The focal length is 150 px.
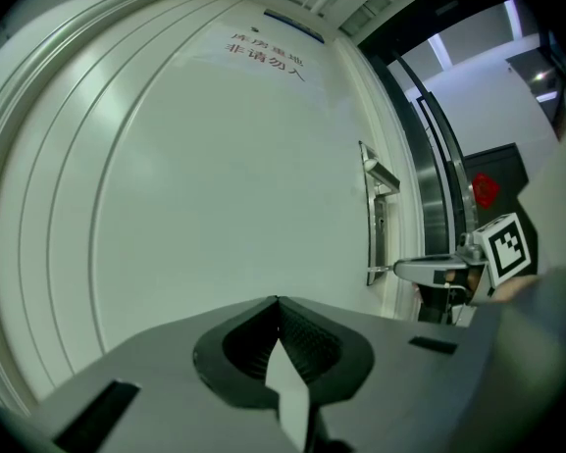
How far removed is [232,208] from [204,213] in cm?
3.3

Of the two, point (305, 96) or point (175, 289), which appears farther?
point (305, 96)

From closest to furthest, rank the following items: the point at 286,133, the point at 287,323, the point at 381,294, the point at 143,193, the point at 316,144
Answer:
the point at 287,323 < the point at 143,193 < the point at 286,133 < the point at 316,144 < the point at 381,294

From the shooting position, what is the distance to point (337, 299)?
235 millimetres

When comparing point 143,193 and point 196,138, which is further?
point 196,138

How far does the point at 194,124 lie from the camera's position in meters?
0.151

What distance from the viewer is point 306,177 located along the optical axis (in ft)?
0.737

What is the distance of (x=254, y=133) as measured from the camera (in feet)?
0.623

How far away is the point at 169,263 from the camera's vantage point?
0.430ft

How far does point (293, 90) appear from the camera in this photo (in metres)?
0.238

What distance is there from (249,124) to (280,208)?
135mm

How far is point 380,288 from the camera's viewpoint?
11.90 inches

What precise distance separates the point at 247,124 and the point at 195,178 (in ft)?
0.372

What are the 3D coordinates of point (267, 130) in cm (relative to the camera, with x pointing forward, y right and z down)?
(20.0, -2.3, -14.6)

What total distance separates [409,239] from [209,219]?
444mm

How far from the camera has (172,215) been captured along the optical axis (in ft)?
0.448

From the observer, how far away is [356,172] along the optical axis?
29.3cm

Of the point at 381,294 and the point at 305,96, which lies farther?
the point at 381,294

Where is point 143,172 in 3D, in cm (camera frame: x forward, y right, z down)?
(12.2, -15.7, -6.0)

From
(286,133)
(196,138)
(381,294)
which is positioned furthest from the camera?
(381,294)

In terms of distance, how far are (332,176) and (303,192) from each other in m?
0.079

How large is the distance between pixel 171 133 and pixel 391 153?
1.664ft

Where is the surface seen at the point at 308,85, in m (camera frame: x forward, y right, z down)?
(0.263, 0.063, -0.329)
